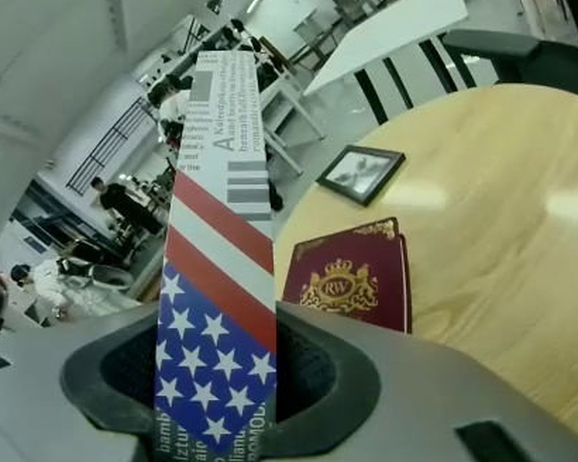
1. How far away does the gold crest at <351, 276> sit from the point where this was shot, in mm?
274 millimeters
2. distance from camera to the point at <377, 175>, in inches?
15.0 inches
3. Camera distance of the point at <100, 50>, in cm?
130.5 centimeters
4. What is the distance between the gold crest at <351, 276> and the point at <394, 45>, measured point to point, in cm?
71.4 centimeters
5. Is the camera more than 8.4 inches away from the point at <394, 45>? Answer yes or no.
yes
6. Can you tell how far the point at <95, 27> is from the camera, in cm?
95.3 centimeters
